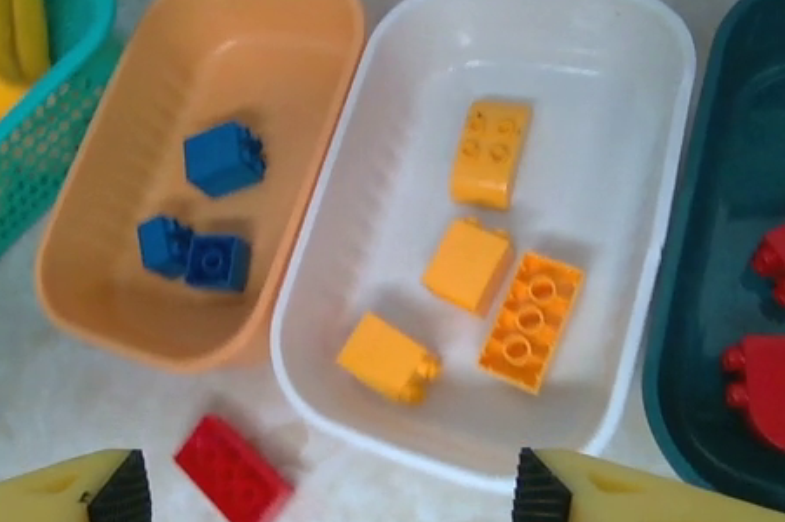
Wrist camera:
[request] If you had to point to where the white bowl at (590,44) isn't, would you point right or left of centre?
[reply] left
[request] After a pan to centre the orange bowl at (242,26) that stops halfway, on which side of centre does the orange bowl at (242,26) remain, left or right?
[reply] left
